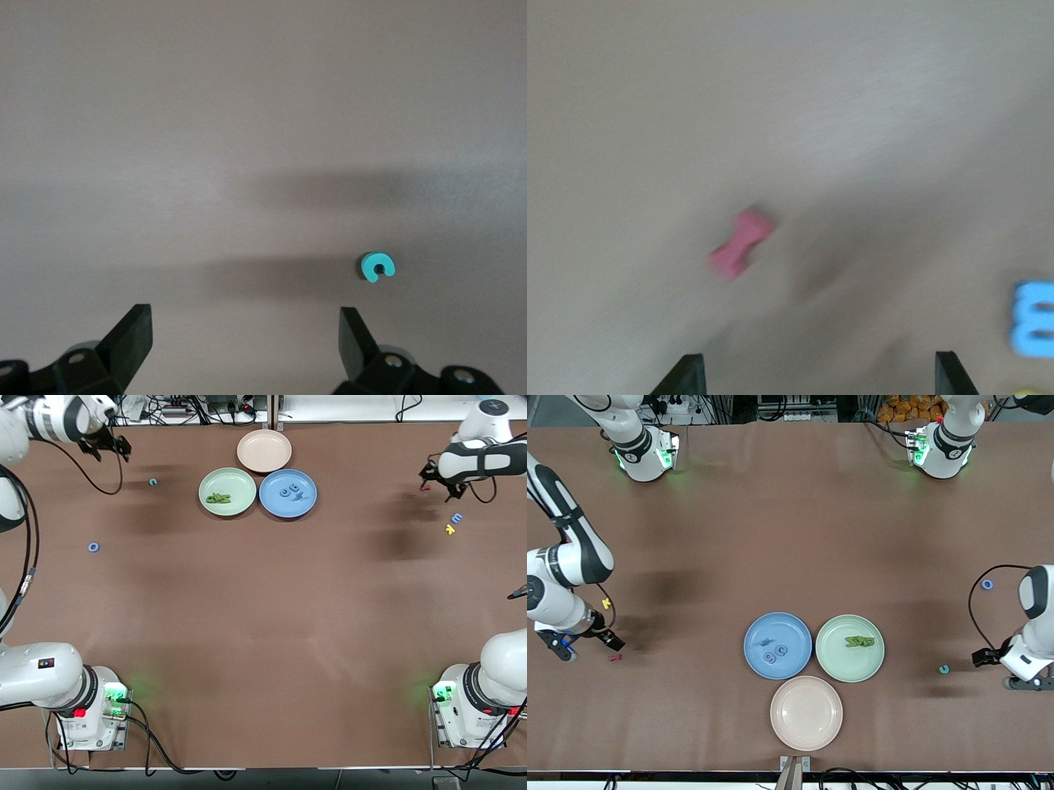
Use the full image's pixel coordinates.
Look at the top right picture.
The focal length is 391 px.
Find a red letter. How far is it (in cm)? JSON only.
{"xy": [740, 243], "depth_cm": 19.5}
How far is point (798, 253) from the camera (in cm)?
19.8
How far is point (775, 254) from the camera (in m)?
0.198
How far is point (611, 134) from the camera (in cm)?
19.5
